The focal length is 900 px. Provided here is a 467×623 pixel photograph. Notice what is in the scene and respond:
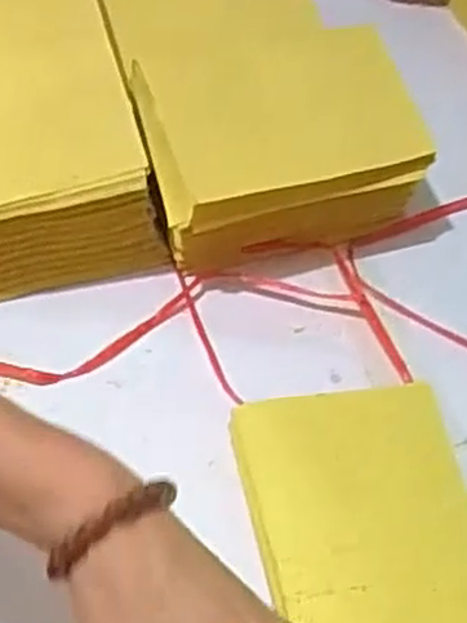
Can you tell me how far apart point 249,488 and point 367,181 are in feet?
0.72

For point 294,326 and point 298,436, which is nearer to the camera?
point 298,436

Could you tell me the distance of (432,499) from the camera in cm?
44.7

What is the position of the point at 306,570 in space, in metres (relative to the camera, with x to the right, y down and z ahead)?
(0.035, 0.124, 0.420)

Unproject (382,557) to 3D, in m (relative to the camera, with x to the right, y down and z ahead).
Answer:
(0.072, 0.120, 0.426)

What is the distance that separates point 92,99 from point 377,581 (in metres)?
0.35

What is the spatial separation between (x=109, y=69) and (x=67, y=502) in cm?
35.5

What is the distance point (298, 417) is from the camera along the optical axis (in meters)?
0.48

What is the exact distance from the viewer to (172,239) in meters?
0.58

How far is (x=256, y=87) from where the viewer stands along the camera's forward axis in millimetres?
642

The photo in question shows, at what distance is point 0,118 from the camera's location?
2.001ft

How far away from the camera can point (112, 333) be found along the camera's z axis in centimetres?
56.6

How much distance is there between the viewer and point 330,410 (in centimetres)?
48.6

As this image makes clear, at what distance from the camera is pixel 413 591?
0.41 metres

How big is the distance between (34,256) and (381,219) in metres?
0.23

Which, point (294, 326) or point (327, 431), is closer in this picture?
point (327, 431)

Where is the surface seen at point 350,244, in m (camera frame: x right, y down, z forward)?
(0.080, -0.045, 0.624)

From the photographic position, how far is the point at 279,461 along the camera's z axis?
46.3 centimetres

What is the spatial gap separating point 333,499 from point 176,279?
21.1 centimetres

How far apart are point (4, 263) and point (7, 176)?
0.09m
